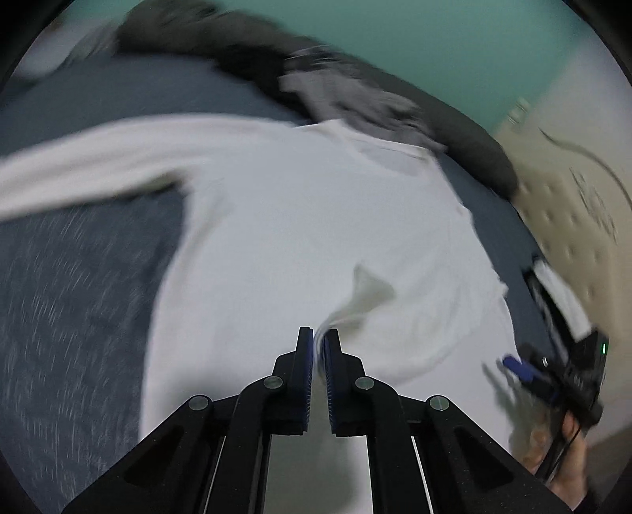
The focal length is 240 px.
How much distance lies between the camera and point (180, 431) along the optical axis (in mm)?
49

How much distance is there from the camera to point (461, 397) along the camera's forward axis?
0.672 ft

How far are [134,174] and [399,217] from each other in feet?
1.027

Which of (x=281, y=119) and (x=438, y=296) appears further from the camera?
(x=281, y=119)

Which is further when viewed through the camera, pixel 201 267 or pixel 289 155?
pixel 289 155

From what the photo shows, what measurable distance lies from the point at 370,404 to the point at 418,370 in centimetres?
16.1

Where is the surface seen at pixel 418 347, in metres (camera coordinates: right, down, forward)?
(0.098, 0.077, 0.210)

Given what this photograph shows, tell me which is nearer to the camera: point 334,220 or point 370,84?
point 334,220

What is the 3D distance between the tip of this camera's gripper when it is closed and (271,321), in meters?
0.052

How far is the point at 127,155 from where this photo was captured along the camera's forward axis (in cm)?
17.1

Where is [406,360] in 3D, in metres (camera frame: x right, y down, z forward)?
(0.080, 0.083, 0.196)

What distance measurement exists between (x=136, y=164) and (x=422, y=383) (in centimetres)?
34.4

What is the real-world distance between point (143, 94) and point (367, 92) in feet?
1.496

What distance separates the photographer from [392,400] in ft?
0.213

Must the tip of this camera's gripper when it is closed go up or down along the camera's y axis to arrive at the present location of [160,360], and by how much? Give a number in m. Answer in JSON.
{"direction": "down", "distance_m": 0.024}

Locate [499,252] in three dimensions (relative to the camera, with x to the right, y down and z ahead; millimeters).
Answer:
(489, -40, 515)

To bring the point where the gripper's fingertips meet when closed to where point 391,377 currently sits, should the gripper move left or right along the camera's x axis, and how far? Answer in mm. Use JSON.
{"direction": "right", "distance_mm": 62}

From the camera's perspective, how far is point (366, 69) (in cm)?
61.9

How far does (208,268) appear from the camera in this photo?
171 millimetres

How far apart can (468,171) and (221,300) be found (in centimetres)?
106.2

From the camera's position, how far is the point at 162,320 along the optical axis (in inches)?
5.45

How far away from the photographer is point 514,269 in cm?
51.5

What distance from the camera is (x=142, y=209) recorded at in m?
0.170

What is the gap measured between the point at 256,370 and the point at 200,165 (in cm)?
19.9

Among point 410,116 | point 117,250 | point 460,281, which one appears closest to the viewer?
point 117,250

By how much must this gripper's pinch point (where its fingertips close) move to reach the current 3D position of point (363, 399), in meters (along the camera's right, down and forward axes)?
(0.016, 0.008, -0.061)

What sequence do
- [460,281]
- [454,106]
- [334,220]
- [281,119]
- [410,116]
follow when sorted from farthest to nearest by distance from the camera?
[454,106], [410,116], [281,119], [460,281], [334,220]
